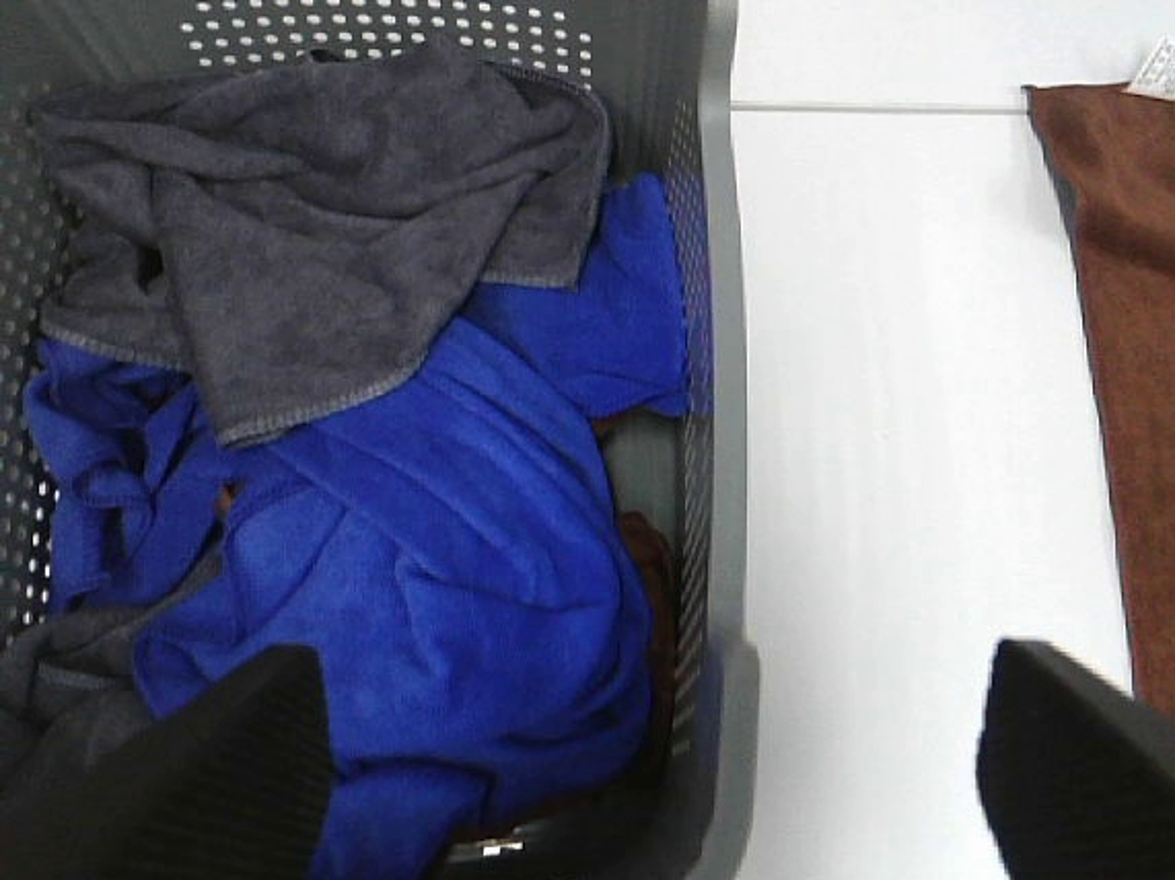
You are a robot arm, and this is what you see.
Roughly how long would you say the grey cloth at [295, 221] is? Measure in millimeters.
211 mm.
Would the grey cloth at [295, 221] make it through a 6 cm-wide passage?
No
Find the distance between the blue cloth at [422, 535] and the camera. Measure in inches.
Roughly 14.6 in.
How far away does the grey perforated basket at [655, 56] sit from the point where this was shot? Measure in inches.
15.7 in from the camera.
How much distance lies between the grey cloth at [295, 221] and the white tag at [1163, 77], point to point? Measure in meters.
The distance is about 0.454 m.
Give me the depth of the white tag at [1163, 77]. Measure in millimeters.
552 mm.
